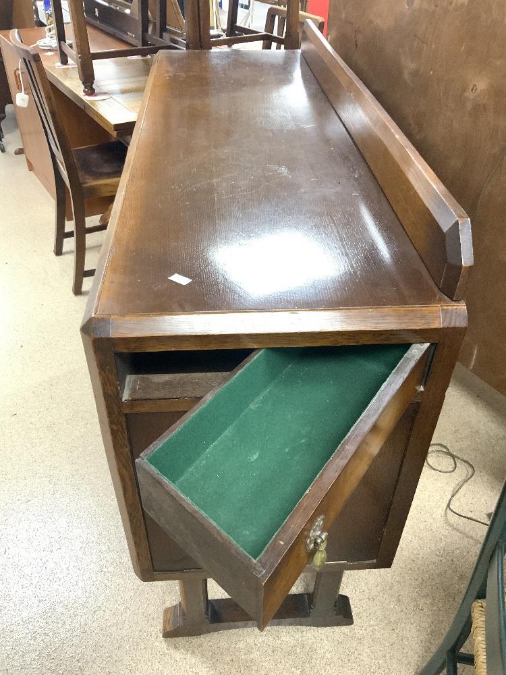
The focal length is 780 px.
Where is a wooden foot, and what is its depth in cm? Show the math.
Pixel: (236, 617)
Opposite edges: (163, 615), (348, 603)
Size in pixels = sqrt((348 - 163)**2 + (615 - 603)**2) = 185 px
Physical size ~ 35.9 cm
Depth = focal length * physical size / size in pixels = 780 * 35.9 / 185 = 151.4 cm
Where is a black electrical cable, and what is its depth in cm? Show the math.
Pixel: (461, 484)
Opposite edges: (438, 443), (480, 524)
Size in pixels = sqrt((480 - 438)**2 + (524 - 443)**2) = 91 px
Physical size ~ 22.7 cm
Depth = focal length * physical size / size in pixels = 780 * 22.7 / 91 = 194.6 cm
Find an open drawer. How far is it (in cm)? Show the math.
Pixel: (275, 460)
Opposite edges: (188, 553), (388, 344)
Size in pixels = sqrt((388 - 188)**2 + (553 - 344)**2) = 289 px
Physical size ~ 36.0 cm
Depth = focal length * physical size / size in pixels = 780 * 36.0 / 289 = 97.2 cm
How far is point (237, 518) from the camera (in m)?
0.945
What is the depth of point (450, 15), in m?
1.477
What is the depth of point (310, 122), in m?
1.517
